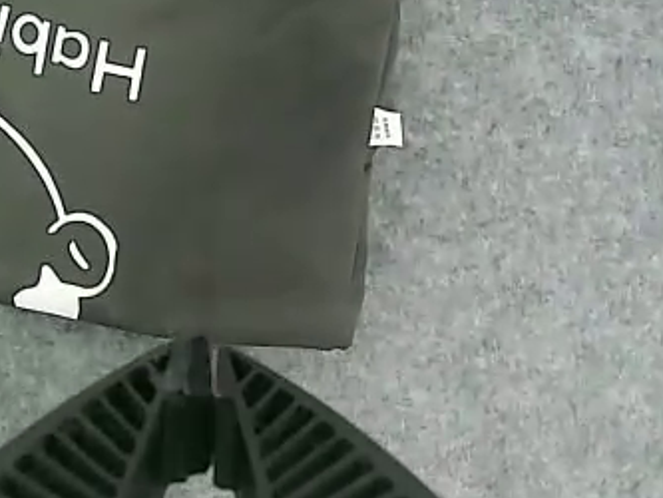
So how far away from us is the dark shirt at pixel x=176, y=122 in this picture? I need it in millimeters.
316 millimeters.

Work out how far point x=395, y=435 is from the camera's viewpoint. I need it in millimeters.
359 millimeters.

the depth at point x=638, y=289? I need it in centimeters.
40.7 centimeters.

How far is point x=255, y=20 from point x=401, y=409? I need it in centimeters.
16.1 centimeters.

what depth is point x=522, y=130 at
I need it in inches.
15.4 inches.

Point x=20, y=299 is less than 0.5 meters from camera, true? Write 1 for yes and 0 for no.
1

